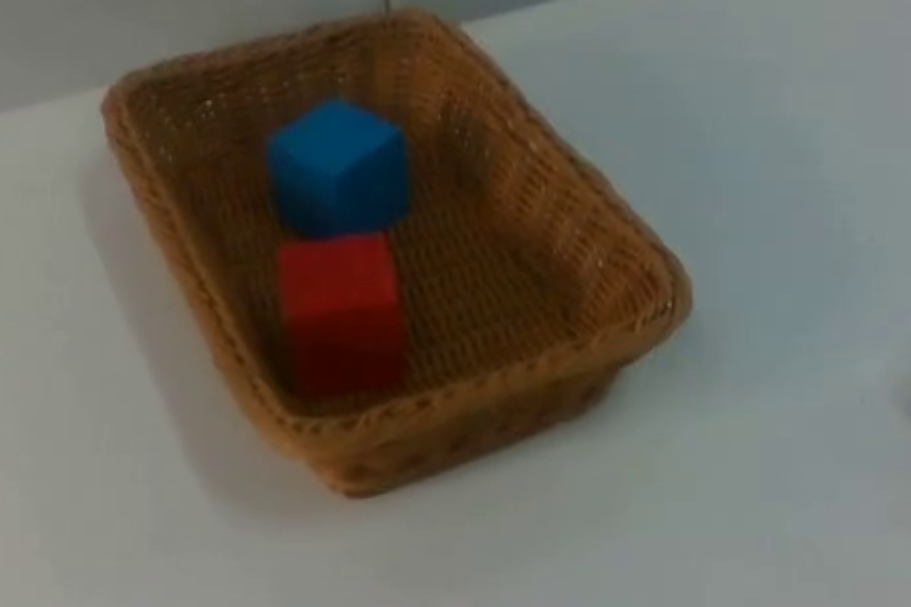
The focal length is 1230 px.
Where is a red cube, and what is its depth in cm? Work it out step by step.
Location: (338, 286)
Edge pixels: (331, 240), (354, 391)
Span in pixels = √((354 − 331)² + (391 − 240)²) = 153 px
Actual span ≈ 6.8 cm
Depth = focal length × actual span / span in pixels = 1230 × 6.8 / 153 = 54.7 cm
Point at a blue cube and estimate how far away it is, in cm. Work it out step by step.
Location: (338, 161)
Edge pixels: (271, 177), (404, 159)
Span in pixels = √((404 − 271)² + (177 − 159)²) = 134 px
Actual span ≈ 6.7 cm
Depth = focal length × actual span / span in pixels = 1230 × 6.7 / 134 = 61.5 cm
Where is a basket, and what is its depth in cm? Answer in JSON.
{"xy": [539, 286], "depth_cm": 59.8}
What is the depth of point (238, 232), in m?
0.633
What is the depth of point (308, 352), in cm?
53.0
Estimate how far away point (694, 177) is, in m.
0.680
